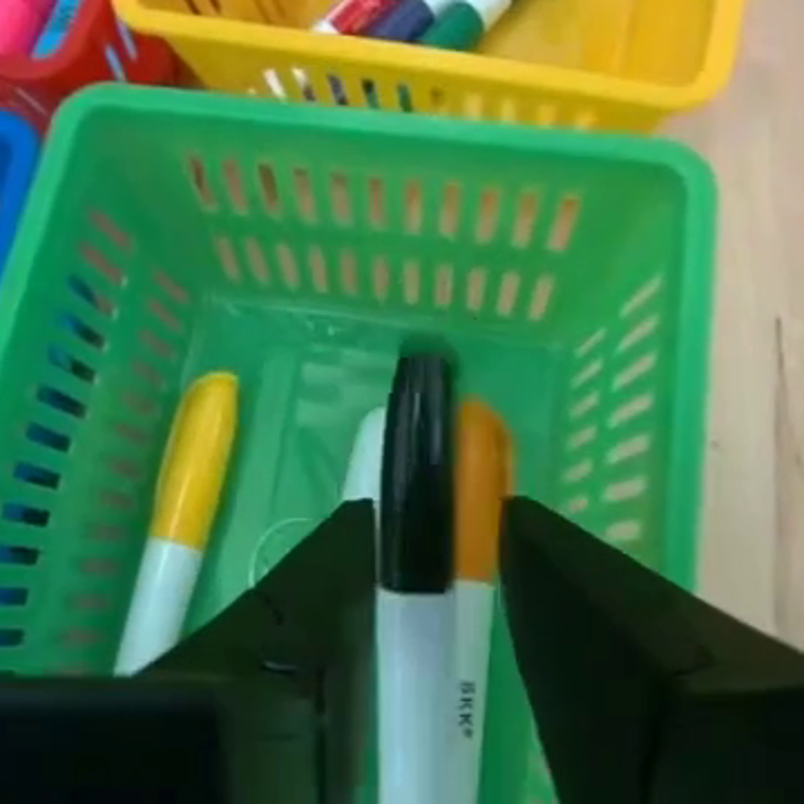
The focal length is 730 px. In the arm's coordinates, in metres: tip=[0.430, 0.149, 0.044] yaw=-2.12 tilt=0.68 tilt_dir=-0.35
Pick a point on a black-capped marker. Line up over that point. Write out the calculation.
Black-capped marker: at (418, 561)
Spot straight below the gripper: (452, 550)
Error right in the picture: about -0.006 m
Error up in the picture: about -0.001 m
Picture right, in the arm's axes = (cos(yaw), sin(yaw)) = (cos(-2.12), sin(-2.12)) = (-0.522, -0.853)
Picture up, in the arm's axes = (-sin(yaw), cos(yaw)) = (0.853, -0.522)
Move = error right * picture right + error up * picture up = -0.006 * (-0.522, -0.853) + (-0.001) * (0.853, -0.522) = (0.002, 0.006) m
Goal = tip + move = (0.430, 0.149) + (0.002, 0.006) = (0.432, 0.155) m
Length of the move = sqrt(0.002^2 + 0.006^2) = 0.006 m
Lined up before moving (within 0.02 m)? 0.006 < 0.02, so yes
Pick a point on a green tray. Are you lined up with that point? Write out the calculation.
Green tray: at (642, 293)
Spot straight below the gripper: (452, 550)
Error right in the picture: about 0.035 m
Error up in the picture: about 0.042 m
Picture right, in the arm's axes = (cos(yaw), sin(yaw)) = (cos(-2.12), sin(-2.12)) = (-0.522, -0.853)
Picture up, in the arm's axes = (-sin(yaw), cos(yaw)) = (0.853, -0.522)
Move = error right * picture right + error up * picture up = 0.035 * (-0.522, -0.853) + 0.042 * (0.853, -0.522) = (0.018, -0.052) m
Goal = tip + move = (0.430, 0.149) + (0.018, -0.052) = (0.448, 0.097) m
Length of the move = sqrt(0.018^2 + (-0.052)^2) = 0.055 m
Lined up (within 0.02 m)? 0.055 >= 0.02, so no
